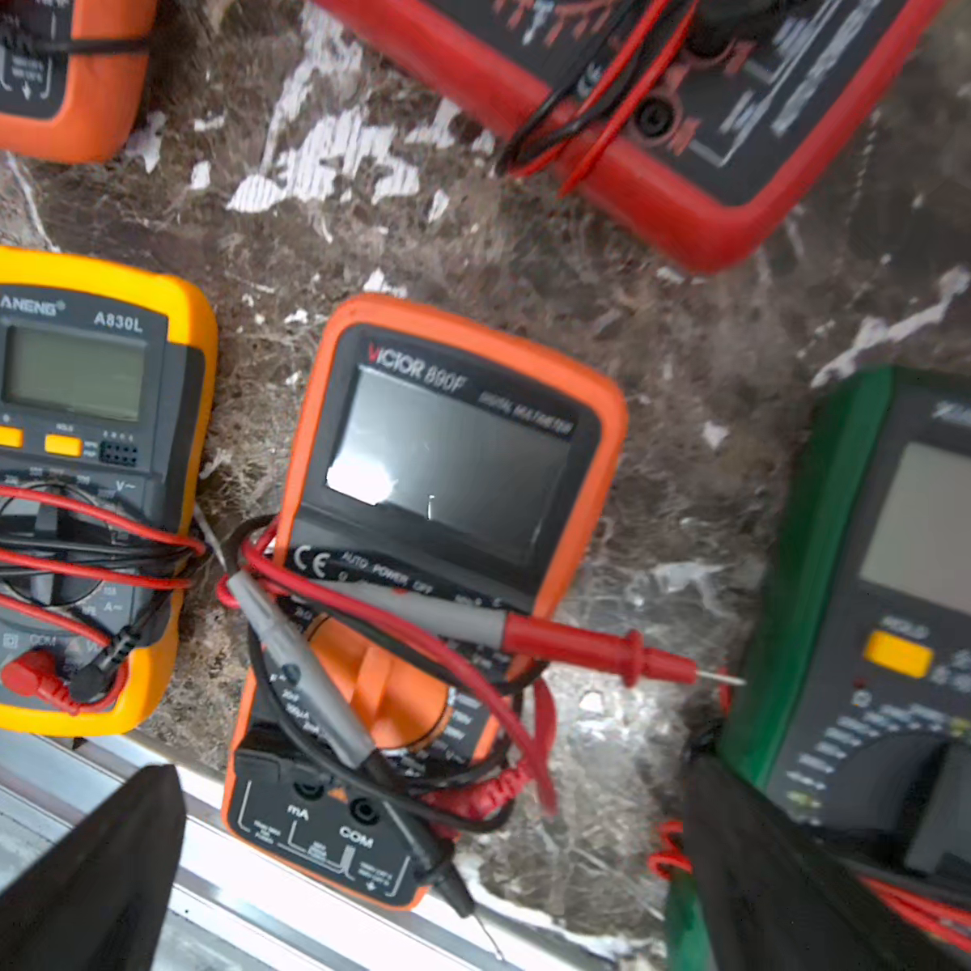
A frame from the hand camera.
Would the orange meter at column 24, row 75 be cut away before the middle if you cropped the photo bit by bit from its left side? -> yes
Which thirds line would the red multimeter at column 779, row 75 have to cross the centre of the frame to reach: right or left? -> left
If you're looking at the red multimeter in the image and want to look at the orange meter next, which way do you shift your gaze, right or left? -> left
